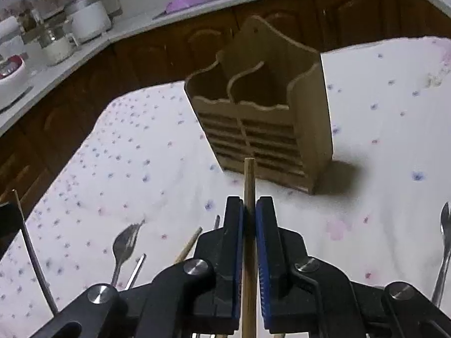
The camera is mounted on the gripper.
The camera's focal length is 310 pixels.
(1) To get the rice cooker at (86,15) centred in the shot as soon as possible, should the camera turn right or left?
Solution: Left
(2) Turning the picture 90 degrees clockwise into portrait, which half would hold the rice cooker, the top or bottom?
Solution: Top
